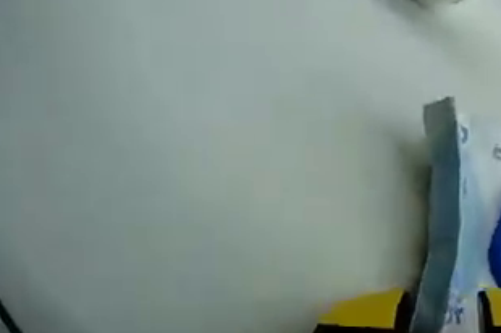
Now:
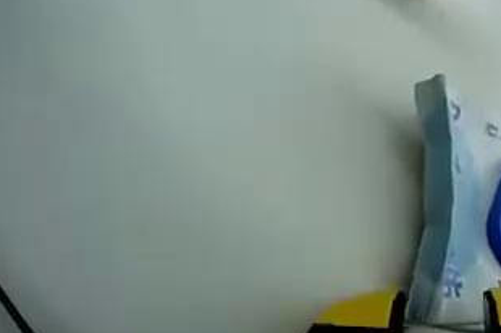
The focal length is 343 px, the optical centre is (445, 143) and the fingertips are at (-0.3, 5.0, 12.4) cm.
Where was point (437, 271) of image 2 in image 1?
[441, 297]
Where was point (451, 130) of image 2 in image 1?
[460, 153]
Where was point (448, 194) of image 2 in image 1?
[455, 219]
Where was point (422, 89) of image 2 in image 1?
[431, 111]
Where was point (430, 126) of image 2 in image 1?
[439, 149]
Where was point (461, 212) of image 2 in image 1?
[466, 237]
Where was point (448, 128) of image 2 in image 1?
[457, 152]
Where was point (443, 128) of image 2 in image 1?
[452, 152]
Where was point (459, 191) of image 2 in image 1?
[465, 215]
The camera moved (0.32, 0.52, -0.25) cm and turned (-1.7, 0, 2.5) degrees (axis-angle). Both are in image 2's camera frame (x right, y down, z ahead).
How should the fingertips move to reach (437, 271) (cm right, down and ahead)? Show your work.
Match in image 1: (441, 297)
Lens distortion: too large to triangulate
Estimated depth ≈ 12.8 cm
Right of the camera ≈ -0.3 cm
Down from the camera ≈ 5.0 cm
From the fingertips = (right, down, depth) − fingertips = (-0.3, 5.0, 12.8) − (-0.3, 5.0, 12.4) = (0.0, 0.0, 0.4) cm
Between the fingers? yes
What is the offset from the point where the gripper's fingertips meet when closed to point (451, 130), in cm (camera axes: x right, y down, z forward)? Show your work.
Match in image 1: (460, 153)
Lens distortion: small
With the camera's turn undone = (460, 153) rotated by (1.7, 0, -2.5) degrees = (460, 142)
Disparity in y = 142 − 130 = 12 px
Pixels from centre = 142 − 143 = -1 px
Depth = (focal length × move down − pixels from centre × move ahead) / disparity = (343 × 0.52 − (-1) × (-0.25)) / 12 = (178.36 − 0.25) / 12 = 178.11 / 12 = 14.8 cm
Right of the camera = (x − centre x) × depth / focal length = (451 − 445) × 14.8 / 343 = 0.3 cm
Down from the camera = (y − centre y) × depth / focal length = (130 − 143) × 14.8 / 343 = -0.6 cm
From the fingertips = (right, down, depth) − fingertips = (0.3, -0.6, 14.8) − (-0.3, 5.0, 12.4) = (0.6, -5.6, 2.4) cm
Between the fingers? no
